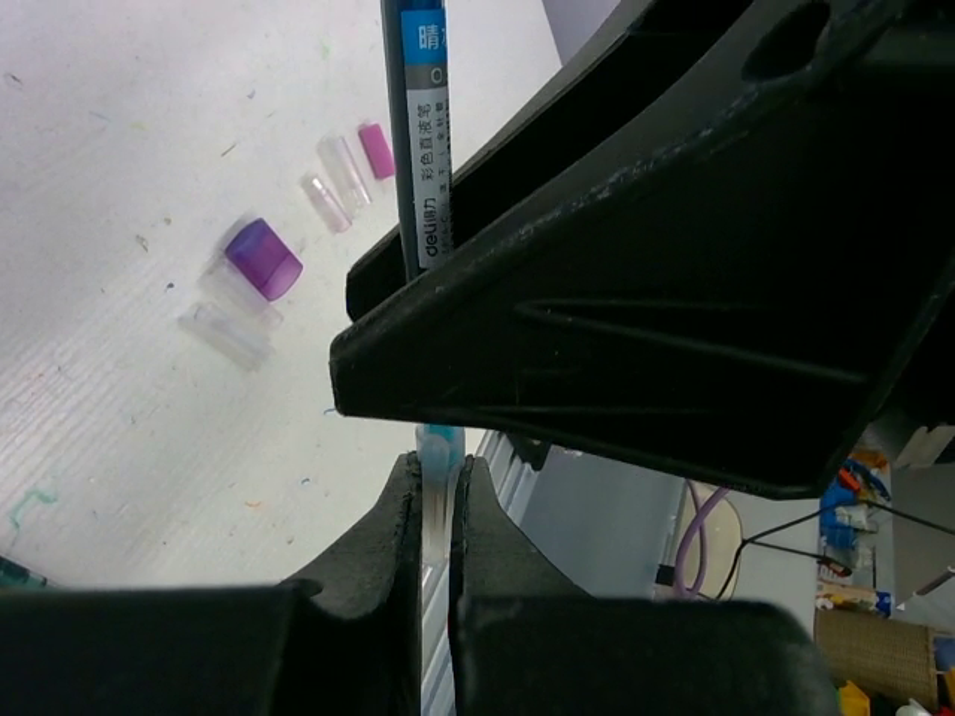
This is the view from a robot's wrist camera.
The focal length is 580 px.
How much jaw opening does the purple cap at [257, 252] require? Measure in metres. 0.03
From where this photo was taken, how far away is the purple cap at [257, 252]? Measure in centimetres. 27
